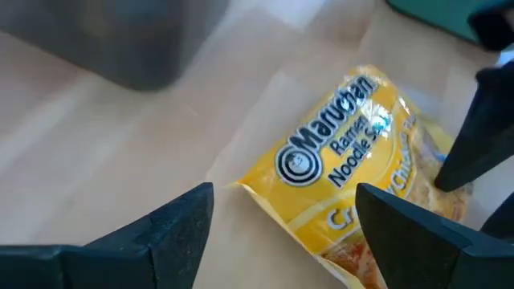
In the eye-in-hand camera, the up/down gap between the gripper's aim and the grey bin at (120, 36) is 2.5 inches up.
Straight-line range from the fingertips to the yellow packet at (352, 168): 2.0 inches.
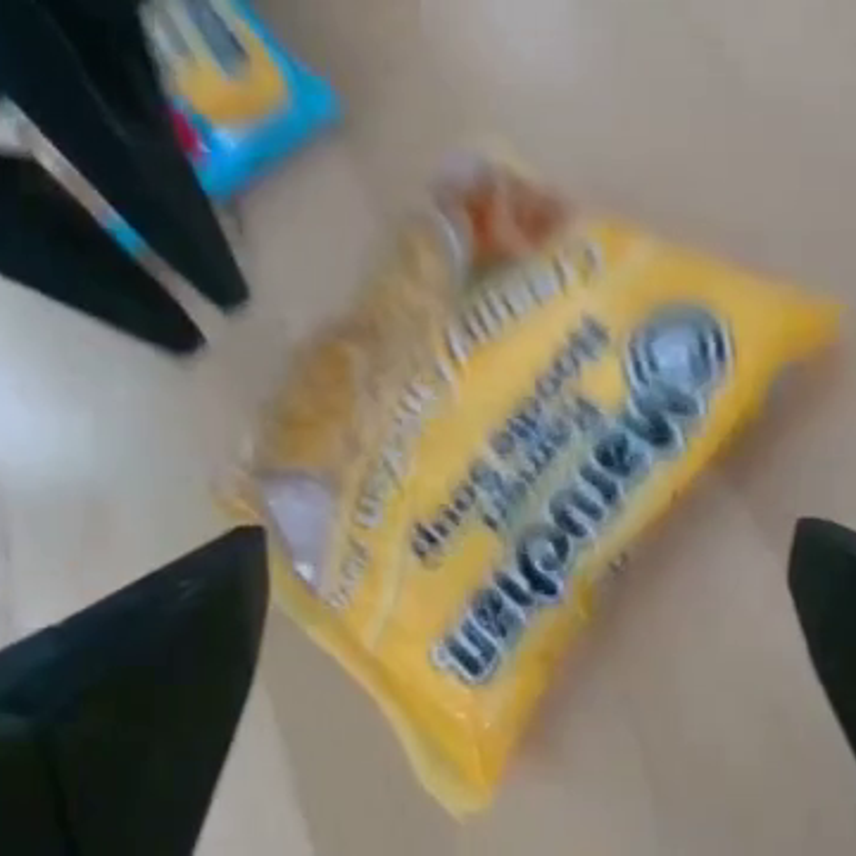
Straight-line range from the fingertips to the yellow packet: 2.8 inches.
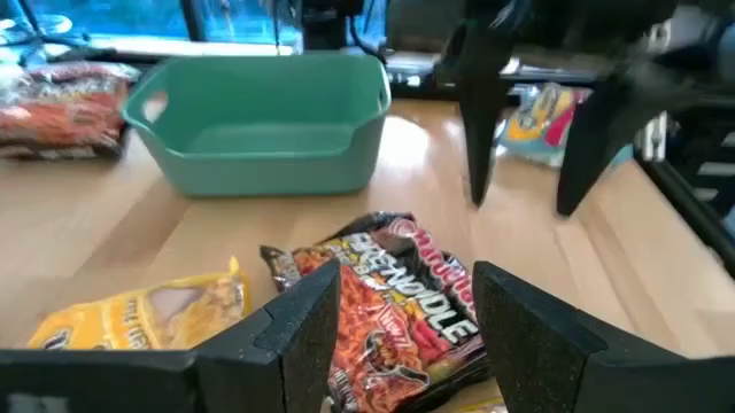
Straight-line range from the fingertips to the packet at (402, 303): 4.4 inches.
